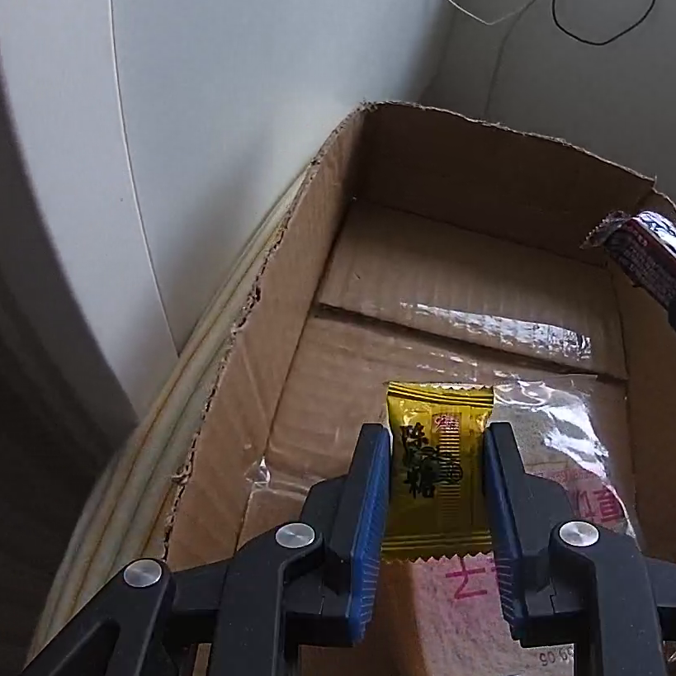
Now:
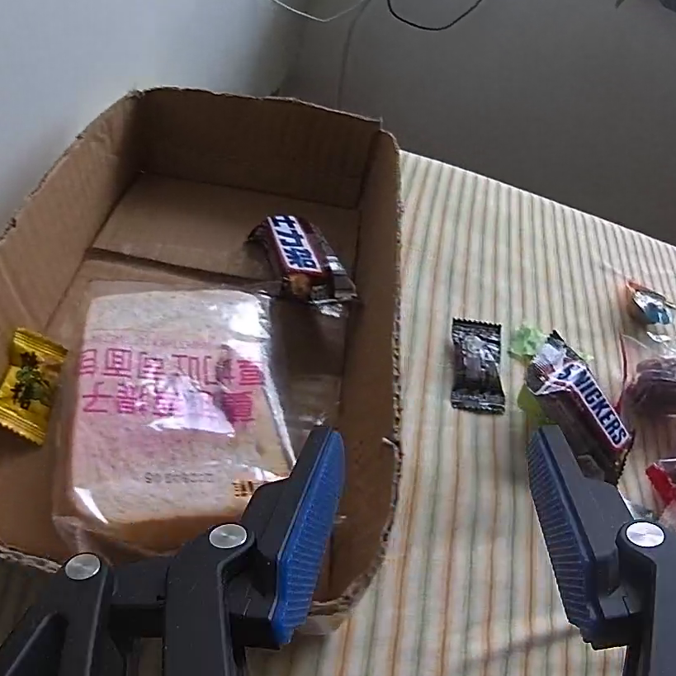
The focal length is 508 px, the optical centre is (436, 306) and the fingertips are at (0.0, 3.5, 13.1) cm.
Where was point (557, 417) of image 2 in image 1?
out of view
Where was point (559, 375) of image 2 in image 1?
out of view
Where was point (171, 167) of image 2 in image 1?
[391, 197]
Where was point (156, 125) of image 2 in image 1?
[381, 145]
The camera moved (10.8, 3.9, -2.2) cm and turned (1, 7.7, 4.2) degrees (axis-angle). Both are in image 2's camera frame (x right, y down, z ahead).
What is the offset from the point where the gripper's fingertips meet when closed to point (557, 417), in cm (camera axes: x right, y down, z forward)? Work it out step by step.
Match in image 1: out of view, so can't triangulate
Estimated depth ≈ 23.0 cm
Right of the camera ≈ 5.7 cm
Down from the camera ≈ 5.2 cm
From the fingertips = (right, down, depth) - fingertips = (5.7, 5.2, 23.0) - (0.0, 3.5, 13.1) = (5.7, 1.7, 9.9) cm
Between the fingers? no
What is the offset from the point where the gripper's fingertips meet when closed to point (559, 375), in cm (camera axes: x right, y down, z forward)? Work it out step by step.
Match in image 1: out of view, so can't triangulate
Estimated depth ≈ 23.2 cm
Right of the camera ≈ 5.8 cm
Down from the camera ≈ 3.2 cm
From the fingertips = (right, down, depth) - fingertips = (5.8, 3.2, 23.2) - (0.0, 3.5, 13.1) = (5.8, -0.3, 10.1) cm
Between the fingers? no
